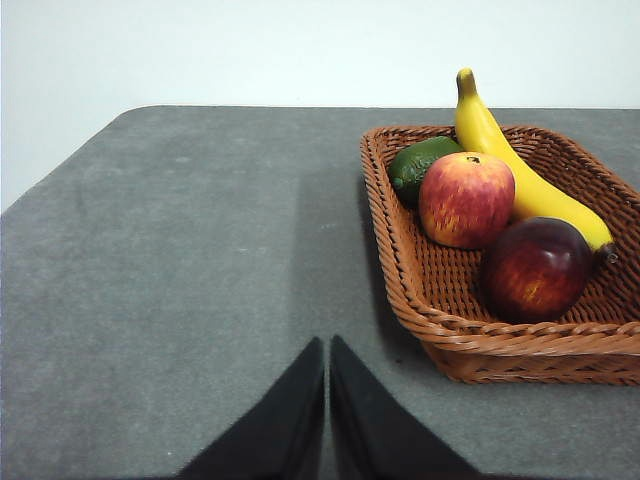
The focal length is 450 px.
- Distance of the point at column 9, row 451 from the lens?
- Around 0.218 m.
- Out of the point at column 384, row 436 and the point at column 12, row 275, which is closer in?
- The point at column 384, row 436.
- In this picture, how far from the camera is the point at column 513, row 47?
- Around 0.665 m.
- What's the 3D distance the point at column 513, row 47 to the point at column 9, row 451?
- Around 0.726 m.
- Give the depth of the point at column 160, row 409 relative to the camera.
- Around 0.241 m.
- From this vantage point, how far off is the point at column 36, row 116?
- Around 0.682 m.
